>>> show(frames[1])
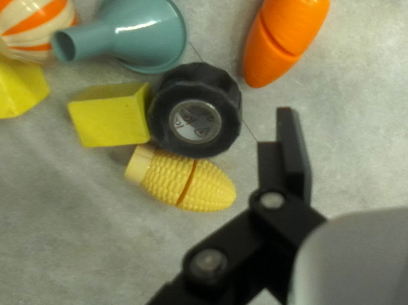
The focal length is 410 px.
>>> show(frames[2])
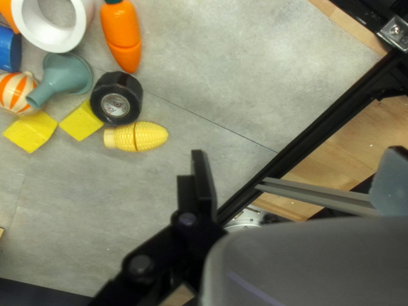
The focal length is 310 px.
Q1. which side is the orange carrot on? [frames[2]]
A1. left

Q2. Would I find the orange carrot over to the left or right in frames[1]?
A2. right

